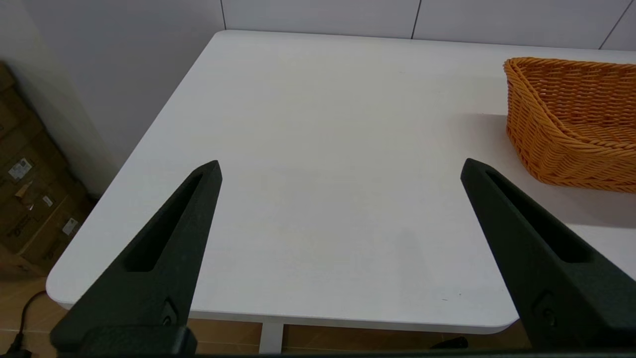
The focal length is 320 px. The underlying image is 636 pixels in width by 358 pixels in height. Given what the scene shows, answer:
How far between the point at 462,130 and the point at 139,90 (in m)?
0.751

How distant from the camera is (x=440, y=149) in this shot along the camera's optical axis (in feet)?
1.412

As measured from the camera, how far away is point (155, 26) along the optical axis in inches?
26.60

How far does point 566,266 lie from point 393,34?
0.703 meters

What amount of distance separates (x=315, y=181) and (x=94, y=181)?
3.473ft

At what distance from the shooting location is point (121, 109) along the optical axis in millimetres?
831

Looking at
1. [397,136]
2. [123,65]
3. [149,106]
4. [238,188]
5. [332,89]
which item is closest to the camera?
[238,188]

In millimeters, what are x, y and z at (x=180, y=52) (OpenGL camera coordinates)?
(-321, 295, -718)

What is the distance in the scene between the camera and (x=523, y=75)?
0.435 m

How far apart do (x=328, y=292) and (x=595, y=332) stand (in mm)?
234

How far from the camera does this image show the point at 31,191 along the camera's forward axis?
898 millimetres

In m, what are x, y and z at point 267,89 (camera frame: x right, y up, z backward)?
(-0.090, 0.150, -0.513)

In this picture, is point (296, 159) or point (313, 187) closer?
point (313, 187)

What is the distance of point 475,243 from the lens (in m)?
0.327

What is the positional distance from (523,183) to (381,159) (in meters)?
0.177

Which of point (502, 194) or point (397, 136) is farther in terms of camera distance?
point (397, 136)

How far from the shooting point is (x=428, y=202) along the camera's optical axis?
0.362 metres

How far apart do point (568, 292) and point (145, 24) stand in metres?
0.823

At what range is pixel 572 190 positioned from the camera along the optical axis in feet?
1.271

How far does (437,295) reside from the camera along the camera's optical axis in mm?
286

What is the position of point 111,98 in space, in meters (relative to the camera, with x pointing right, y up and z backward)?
(-0.538, 0.216, -0.809)

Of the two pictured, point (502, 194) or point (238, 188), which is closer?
point (502, 194)

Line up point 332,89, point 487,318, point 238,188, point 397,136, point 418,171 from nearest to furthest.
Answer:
point 487,318, point 238,188, point 418,171, point 397,136, point 332,89
